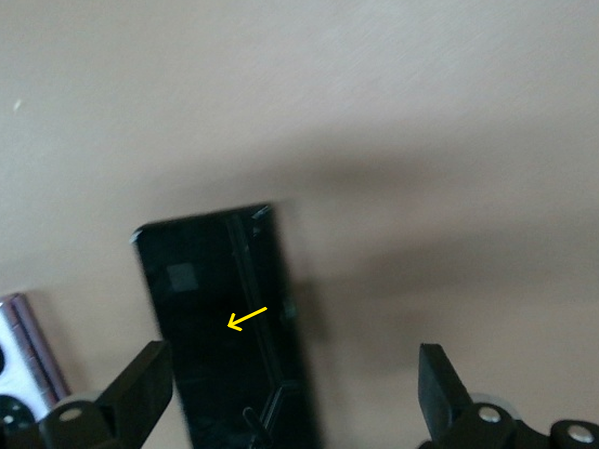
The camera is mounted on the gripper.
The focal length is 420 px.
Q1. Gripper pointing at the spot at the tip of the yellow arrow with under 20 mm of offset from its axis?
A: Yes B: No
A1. B

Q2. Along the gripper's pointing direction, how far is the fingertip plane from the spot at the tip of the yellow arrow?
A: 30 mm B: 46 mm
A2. B

